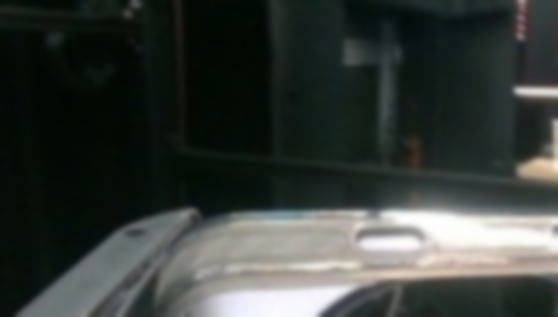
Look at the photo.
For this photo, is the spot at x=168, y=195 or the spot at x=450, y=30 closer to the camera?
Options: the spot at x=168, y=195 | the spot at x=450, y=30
the spot at x=168, y=195
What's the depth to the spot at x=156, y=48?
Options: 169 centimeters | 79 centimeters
169 centimeters
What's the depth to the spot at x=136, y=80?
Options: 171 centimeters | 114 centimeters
171 centimeters
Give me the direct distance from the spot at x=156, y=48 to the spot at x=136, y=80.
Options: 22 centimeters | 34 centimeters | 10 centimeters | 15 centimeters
10 centimeters
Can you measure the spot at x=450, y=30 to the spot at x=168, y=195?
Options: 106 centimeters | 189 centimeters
106 centimeters
